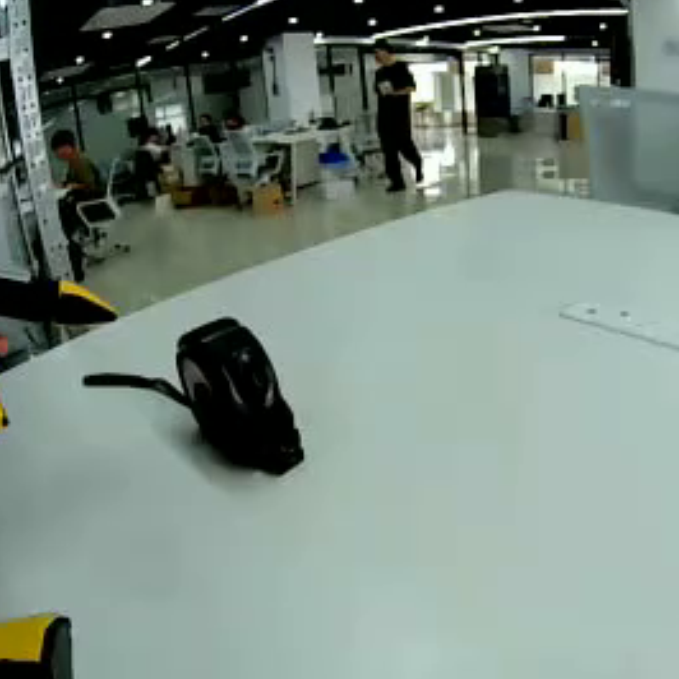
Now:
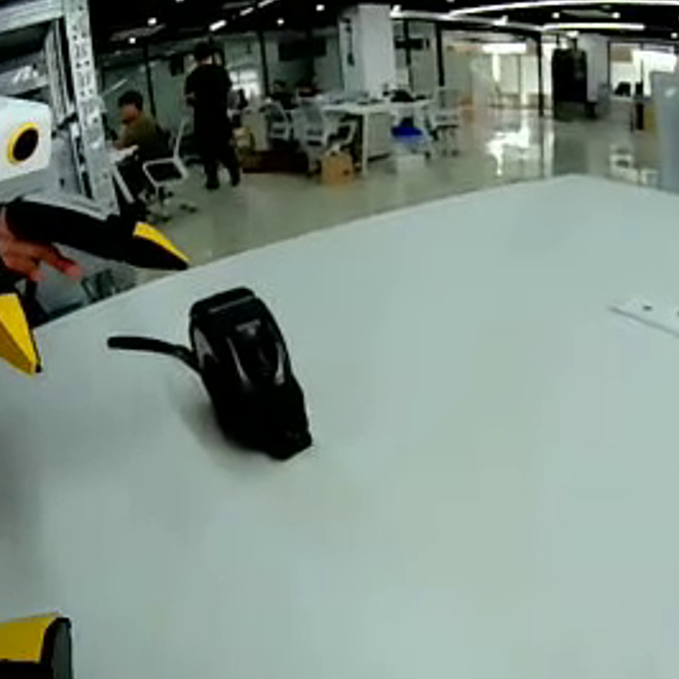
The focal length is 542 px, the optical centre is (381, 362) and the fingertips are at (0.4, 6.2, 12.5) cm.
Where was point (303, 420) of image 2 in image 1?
[295, 437]
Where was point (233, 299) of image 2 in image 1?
[220, 329]
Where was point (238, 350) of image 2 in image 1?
[232, 376]
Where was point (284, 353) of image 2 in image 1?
[273, 377]
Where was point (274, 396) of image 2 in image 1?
[265, 418]
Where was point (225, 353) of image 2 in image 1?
[219, 380]
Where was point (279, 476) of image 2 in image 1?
[273, 494]
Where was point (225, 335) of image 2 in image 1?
[219, 363]
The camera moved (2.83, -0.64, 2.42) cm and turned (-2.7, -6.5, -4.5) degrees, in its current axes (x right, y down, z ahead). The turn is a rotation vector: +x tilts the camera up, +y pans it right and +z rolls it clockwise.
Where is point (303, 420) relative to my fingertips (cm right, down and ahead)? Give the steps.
In image 1: (295, 437)
Lens distortion: small
Without the rotation = (295, 437) rotated by (2.7, 6.5, 4.5) degrees = (353, 406)
Disparity in x = 353 - 303 = 50 px
Pixels from centre = 353 - 381 = -28 px
Depth = (focal length * move right - pixels from centre * move ahead) / disparity = (542 * 2.83 - (-28) * 2.42) / 50 = (1533.86 - (-67.76)) / 50 = 1601.62 / 50 = 32.0 cm
Right of the camera = (x - centre x) * depth / focal length = (303 - 381) * 32.0 / 542 = -4.6 cm
Down from the camera = (y - centre y) * depth / focal length = (420 - 362) * 32.0 / 542 = 3.4 cm
From the fingertips = (right, down, depth) - fingertips = (-4.6, 3.4, 32.0) - (0.4, 6.2, 12.5) = (-5.0, -2.8, 19.5) cm
Would the fingertips close on that exact spot? no
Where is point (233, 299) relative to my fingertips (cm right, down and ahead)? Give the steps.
In image 1: (220, 329)
Lens distortion: small
Without the rotation = (220, 329) rotated by (2.7, 6.5, 4.5) degrees = (288, 295)
Disparity in x = 288 - 233 = 55 px
Pixels from centre = 288 - 381 = -93 px
Depth = (focal length * move right - pixels from centre * move ahead) / disparity = (542 * 2.83 - (-93) * 2.42) / 55 = (1533.86 - (-225.06)) / 55 = 1758.92 / 55 = 32.0 cm
Right of the camera ≈ -9.0 cm
Down from the camera ≈ -3.8 cm
From the fingertips = (right, down, depth) - fingertips = (-9.0, -3.8, 32.0) - (0.4, 6.2, 12.5) = (-9.4, -10.0, 19.5) cm
Would the fingertips close on that exact spot? no
